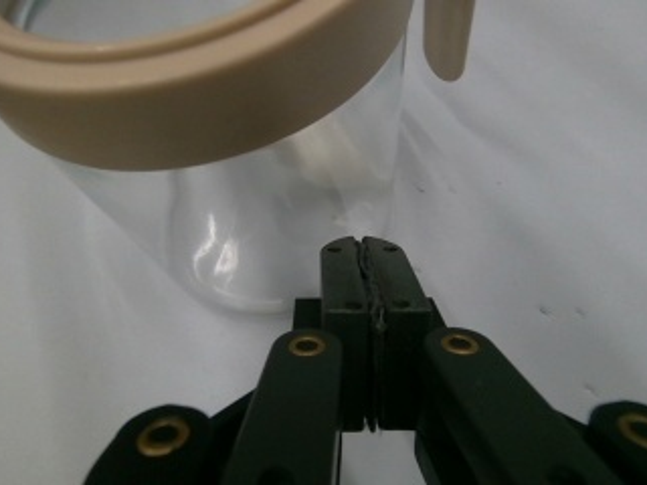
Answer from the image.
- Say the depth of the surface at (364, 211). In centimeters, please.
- Roughly 14.1 centimeters.
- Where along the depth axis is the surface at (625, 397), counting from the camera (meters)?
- It's 0.115 meters away.
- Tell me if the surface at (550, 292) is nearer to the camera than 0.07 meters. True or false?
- False
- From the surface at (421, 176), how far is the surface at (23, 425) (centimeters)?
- approx 14.4 centimeters
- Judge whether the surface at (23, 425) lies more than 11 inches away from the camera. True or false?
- False
